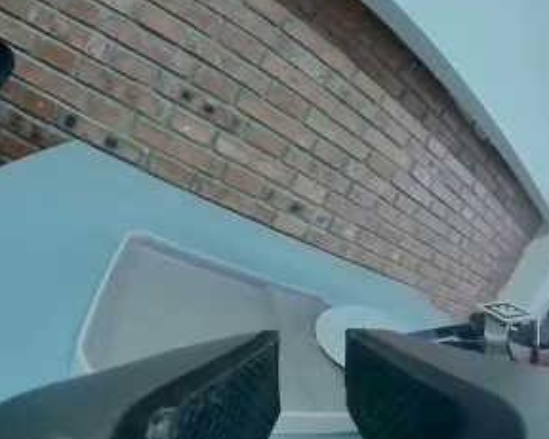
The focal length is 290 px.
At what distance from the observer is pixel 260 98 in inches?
27.41

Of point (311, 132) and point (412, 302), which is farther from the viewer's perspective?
point (412, 302)

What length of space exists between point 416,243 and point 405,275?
0.479ft

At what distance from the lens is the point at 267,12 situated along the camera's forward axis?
61.7cm

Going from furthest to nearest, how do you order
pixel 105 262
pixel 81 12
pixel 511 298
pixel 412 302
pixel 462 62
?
pixel 511 298, pixel 412 302, pixel 462 62, pixel 81 12, pixel 105 262

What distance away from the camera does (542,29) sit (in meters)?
0.711

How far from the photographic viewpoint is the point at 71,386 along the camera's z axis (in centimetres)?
6.4

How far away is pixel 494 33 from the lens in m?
0.662

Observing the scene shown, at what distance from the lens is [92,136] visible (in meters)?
0.615

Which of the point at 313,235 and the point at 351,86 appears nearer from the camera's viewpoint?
the point at 351,86

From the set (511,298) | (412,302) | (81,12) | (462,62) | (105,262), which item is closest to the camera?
(105,262)

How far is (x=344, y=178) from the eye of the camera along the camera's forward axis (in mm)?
850

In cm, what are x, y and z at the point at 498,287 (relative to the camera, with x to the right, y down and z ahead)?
(133.4, 43.9, 143.0)

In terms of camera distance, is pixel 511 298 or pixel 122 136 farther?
pixel 511 298

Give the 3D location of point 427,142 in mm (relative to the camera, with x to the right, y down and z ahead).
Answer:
(536, -267, 897)

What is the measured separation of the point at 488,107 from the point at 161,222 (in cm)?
101.6

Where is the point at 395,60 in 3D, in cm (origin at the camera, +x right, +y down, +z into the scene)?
(36.6, -48.8, 75.3)

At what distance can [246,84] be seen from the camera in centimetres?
67.4

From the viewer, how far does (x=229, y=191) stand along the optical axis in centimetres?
76.3

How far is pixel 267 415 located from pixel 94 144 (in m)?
0.718

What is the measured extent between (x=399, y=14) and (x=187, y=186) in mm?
710

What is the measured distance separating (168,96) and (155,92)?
33 mm

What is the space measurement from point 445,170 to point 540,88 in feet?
1.864
